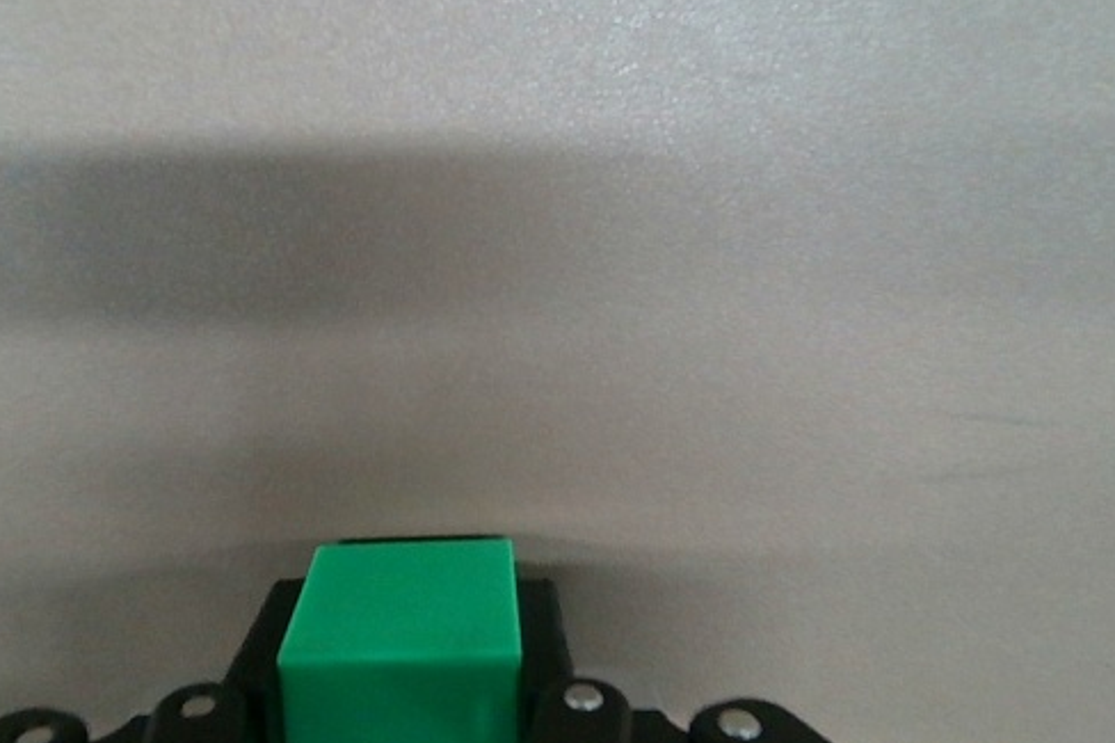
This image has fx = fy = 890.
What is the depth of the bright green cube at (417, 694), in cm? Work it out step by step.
Physical span ≈ 3.3 cm
Endpoints: (284, 694), (517, 694)
Span in pixels = 517 - 284 = 233 px
Distance = focal length · physical span / span in pixels = 890 · 3.3 / 233 = 12.6 cm
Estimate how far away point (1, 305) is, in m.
0.149
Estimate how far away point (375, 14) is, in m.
0.140
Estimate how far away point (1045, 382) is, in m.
0.152
